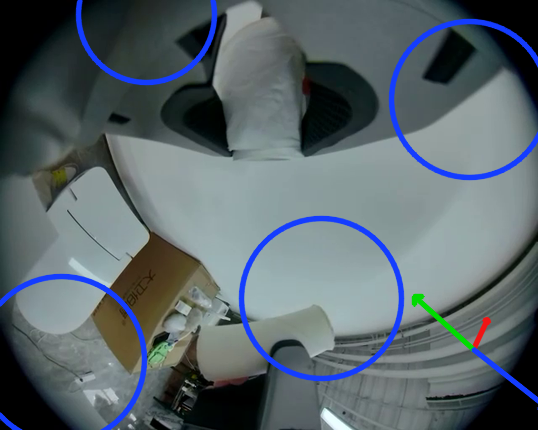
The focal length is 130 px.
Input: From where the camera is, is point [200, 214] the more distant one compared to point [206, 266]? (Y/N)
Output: N.
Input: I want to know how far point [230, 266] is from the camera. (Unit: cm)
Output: 54.2 cm.
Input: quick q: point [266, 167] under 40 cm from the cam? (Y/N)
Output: Y.
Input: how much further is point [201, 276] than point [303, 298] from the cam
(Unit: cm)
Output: 18.2 cm.
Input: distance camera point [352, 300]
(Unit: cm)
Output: 39.7 cm.
